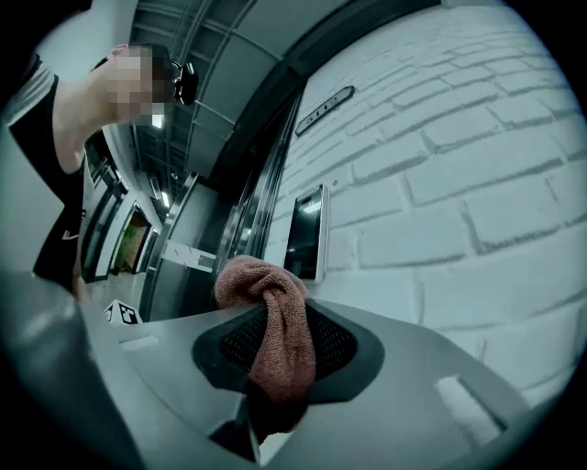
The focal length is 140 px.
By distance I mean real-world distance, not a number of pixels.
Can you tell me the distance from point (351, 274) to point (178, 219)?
84.26 inches

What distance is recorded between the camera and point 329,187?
0.25m

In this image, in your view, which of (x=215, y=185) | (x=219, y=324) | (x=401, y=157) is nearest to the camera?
(x=219, y=324)

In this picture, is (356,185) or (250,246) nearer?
(356,185)

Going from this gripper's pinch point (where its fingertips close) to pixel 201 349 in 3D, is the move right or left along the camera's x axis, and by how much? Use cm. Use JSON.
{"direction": "left", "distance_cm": 3.2}

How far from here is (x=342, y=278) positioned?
0.17 m

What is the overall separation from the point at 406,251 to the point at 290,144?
1.782 feet

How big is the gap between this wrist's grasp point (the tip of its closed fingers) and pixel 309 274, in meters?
0.07

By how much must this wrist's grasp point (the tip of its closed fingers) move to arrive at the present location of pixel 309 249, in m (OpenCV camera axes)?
(0.031, -0.029, 0.085)

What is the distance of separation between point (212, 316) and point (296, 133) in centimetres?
59.3

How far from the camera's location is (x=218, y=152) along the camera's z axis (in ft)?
6.21

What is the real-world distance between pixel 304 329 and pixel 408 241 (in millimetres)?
136

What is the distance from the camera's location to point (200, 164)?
2.05 m

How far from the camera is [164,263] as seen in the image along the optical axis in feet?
4.26

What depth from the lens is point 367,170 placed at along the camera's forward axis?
0.20m

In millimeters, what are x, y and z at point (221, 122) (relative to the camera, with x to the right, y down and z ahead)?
(-968, -1495, 1487)

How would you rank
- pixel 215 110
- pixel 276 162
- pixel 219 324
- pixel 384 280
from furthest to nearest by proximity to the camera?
pixel 215 110 → pixel 276 162 → pixel 384 280 → pixel 219 324

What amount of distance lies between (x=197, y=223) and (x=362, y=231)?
2.10 metres

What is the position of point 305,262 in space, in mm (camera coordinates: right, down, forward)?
(18, 41, 188)

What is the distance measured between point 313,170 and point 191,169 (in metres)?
2.86

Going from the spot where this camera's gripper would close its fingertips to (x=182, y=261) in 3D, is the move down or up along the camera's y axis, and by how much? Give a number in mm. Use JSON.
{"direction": "down", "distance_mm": 309}

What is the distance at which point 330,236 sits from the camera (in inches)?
8.17

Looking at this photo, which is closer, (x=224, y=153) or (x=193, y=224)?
(x=193, y=224)

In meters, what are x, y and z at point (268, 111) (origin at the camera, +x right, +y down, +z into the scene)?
(-0.288, -1.442, 1.346)

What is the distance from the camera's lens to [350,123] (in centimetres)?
26.7

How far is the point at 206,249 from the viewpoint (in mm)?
1707

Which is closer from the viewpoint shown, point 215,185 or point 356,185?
point 356,185
